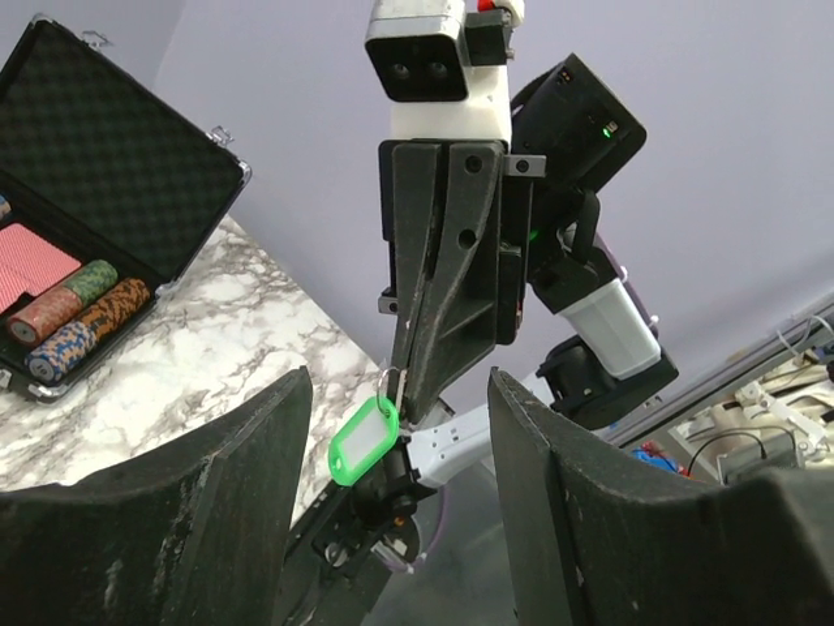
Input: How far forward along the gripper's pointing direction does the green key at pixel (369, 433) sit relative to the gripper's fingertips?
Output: 15 millimetres
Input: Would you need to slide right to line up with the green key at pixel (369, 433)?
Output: no
